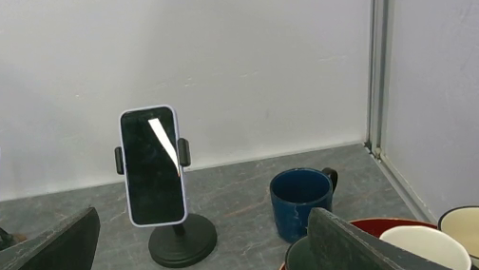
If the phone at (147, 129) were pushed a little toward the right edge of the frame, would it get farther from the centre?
no
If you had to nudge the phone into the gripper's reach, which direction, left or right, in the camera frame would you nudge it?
right
